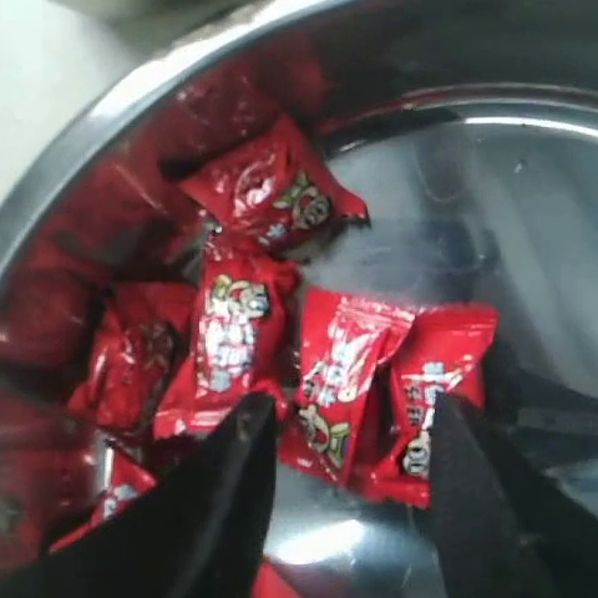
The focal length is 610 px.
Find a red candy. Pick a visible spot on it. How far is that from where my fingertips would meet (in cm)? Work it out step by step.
Where the fingertips would meet: at (356, 435), depth ≈ 12.0 cm
Red candy: at (268, 189), depth ≈ 13.4 cm
Forward = object depth − fingertip depth = 13.4 − 12.0 = 1.4 cm
Right of the fingertips ≈ -1.9 cm
Down from the fingertips ≈ -5.0 cm
Straight-line distance = √(forward² + right² + down²) = √(1.4² + (-1.9)² + (-5.0)²) = 5.5 cm
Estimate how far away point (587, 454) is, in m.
0.140
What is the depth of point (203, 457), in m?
0.089
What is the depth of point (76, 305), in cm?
13.8
